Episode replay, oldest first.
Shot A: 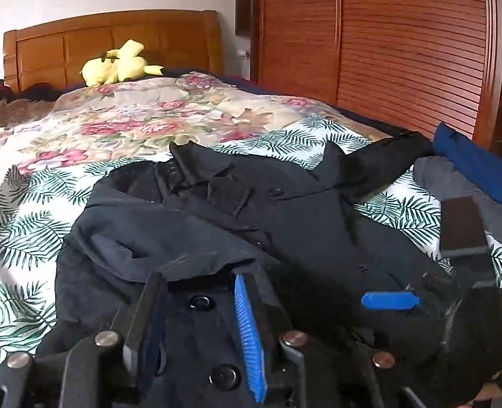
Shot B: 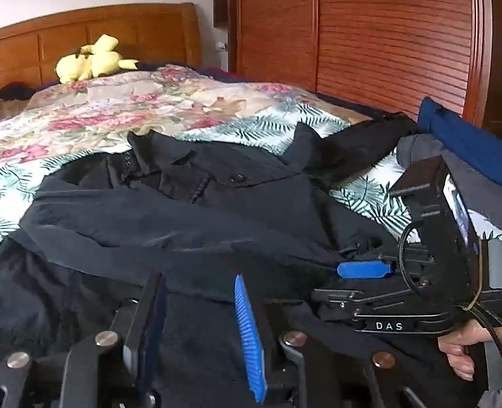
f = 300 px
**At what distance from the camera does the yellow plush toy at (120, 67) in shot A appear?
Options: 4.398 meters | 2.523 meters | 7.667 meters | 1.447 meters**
1.447 meters

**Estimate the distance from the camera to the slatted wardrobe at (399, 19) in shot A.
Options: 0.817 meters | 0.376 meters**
0.817 meters

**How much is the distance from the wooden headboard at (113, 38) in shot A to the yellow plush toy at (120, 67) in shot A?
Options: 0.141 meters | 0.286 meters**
0.286 meters

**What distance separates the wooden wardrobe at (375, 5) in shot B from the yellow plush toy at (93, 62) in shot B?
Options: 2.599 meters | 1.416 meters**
1.416 meters

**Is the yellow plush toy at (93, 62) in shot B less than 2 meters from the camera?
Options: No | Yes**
Yes

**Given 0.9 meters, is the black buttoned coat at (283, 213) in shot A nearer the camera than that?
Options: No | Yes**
Yes

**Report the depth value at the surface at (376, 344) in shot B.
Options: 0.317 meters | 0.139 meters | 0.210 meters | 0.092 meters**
0.210 meters

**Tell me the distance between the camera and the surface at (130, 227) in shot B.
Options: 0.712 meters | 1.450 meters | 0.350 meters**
0.350 meters

